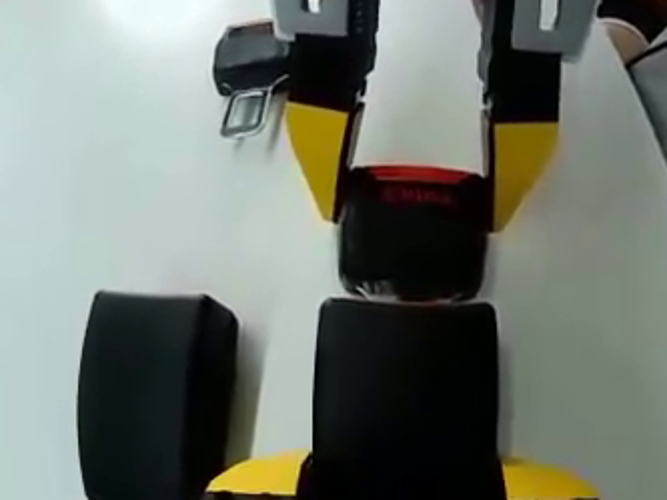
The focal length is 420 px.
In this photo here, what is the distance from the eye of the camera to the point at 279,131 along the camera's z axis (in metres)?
0.19

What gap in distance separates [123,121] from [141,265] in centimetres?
10.2

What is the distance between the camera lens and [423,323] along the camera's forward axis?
0.350 ft

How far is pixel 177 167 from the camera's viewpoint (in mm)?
189

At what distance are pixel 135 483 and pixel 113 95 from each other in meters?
0.22

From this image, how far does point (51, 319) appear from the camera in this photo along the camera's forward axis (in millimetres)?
157

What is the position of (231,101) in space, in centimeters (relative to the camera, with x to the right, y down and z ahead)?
(-5.3, -7.4, 19.9)

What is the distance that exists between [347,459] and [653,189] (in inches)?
6.89

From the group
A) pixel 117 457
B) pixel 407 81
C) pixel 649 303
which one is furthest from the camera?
pixel 407 81

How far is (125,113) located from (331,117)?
15.8 cm

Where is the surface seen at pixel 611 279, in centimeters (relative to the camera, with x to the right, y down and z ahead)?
(10.6, 1.1, 13.6)

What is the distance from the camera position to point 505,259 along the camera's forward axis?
147mm

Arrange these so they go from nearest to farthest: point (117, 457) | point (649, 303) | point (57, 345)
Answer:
1. point (117, 457)
2. point (649, 303)
3. point (57, 345)

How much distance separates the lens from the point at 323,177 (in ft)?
0.46

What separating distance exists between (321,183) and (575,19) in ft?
0.32

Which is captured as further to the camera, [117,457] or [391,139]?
[391,139]

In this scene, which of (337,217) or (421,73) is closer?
(337,217)

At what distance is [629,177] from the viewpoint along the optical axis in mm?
158

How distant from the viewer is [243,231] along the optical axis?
166 millimetres

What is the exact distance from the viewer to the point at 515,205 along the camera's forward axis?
13.5cm

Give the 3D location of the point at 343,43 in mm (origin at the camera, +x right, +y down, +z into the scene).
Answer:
(1, -61, 114)

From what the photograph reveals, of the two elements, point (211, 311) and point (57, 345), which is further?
point (57, 345)

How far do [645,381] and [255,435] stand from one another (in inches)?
5.41
